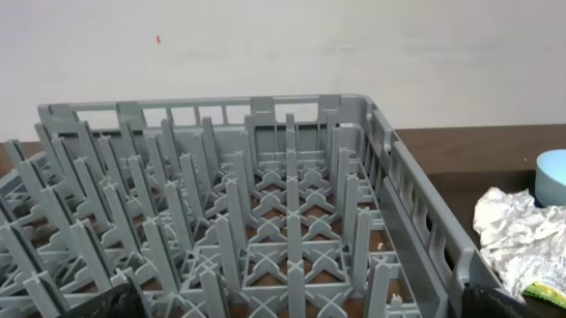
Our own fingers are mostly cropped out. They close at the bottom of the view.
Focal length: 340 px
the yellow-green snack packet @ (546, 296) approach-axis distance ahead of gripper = 5.4 in
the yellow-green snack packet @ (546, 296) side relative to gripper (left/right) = right
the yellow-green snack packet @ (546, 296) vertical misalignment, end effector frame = 5.2 in down
